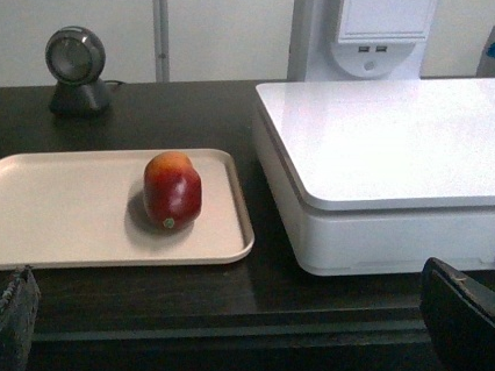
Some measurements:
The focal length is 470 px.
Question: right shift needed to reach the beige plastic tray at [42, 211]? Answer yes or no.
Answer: No.

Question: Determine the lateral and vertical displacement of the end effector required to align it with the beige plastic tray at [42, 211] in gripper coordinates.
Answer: Left by 16.2 centimetres; down by 21.5 centimetres.

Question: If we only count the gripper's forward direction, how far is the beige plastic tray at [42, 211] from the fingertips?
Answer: About 34.9 centimetres.

